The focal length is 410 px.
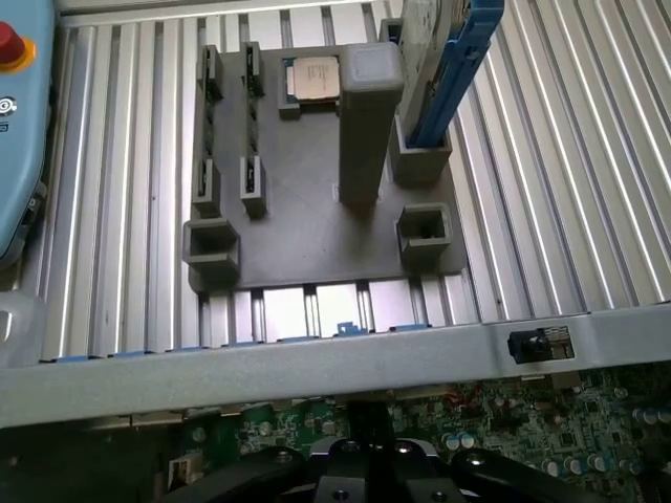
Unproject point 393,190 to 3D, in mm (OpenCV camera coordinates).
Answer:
(47, -53, 329)

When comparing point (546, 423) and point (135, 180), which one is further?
point (135, 180)

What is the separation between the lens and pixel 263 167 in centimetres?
32.4

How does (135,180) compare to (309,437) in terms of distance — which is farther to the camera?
(135,180)

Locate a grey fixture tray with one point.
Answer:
(314,199)

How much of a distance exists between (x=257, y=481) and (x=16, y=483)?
100 millimetres

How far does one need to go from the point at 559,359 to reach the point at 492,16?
0.529ft

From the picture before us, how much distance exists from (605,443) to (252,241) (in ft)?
0.89

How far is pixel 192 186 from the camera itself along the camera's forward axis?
12.22 inches

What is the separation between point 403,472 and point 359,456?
0.048ft

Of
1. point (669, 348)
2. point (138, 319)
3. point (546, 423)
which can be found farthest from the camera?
point (138, 319)

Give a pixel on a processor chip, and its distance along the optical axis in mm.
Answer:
[311, 74], 346 mm

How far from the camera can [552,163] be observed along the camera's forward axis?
344 millimetres

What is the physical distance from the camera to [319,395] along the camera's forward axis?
121 millimetres

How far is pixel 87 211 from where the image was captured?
32.7 cm

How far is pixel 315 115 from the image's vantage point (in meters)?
0.35

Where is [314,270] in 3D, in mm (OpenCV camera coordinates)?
(-15, 11, 307)

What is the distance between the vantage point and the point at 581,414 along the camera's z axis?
0.26 metres

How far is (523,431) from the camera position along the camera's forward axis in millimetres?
256
